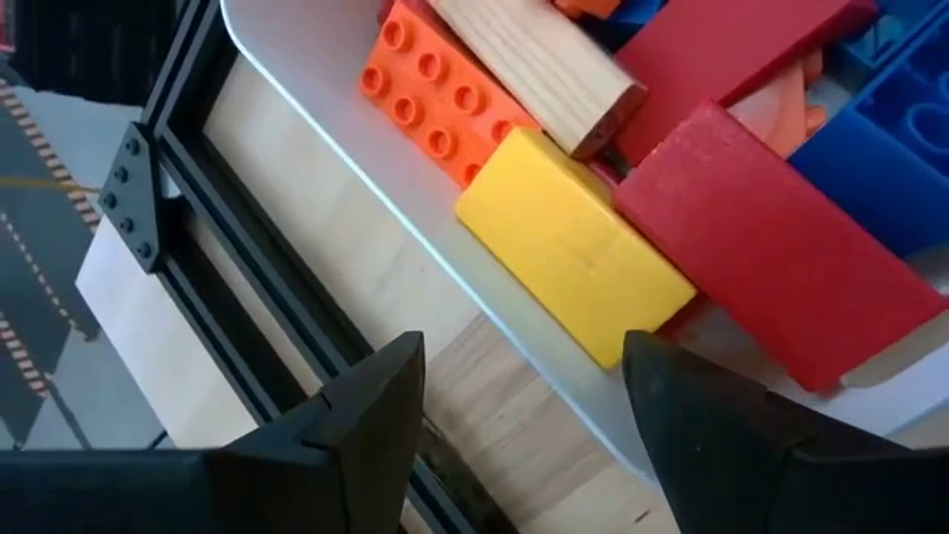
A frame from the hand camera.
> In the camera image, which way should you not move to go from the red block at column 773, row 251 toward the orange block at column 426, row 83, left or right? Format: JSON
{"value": "right"}
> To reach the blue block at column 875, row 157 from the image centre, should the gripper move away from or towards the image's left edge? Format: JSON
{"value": "away from"}
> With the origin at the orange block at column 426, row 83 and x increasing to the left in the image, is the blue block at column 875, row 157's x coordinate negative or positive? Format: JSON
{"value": "negative"}
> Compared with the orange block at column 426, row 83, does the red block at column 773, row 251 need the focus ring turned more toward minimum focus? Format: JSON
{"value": "yes"}
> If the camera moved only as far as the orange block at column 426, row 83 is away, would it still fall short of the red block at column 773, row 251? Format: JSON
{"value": "no"}
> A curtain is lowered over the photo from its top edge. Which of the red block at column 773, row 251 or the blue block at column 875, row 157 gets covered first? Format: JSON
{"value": "the blue block"}
